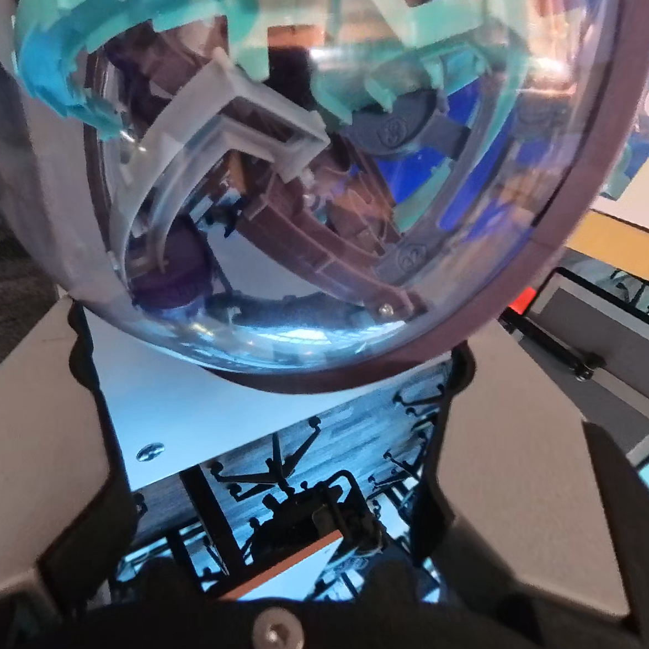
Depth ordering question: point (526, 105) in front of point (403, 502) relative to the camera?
Yes.
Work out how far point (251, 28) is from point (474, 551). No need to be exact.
9 centimetres.
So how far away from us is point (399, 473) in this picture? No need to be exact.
435 centimetres.
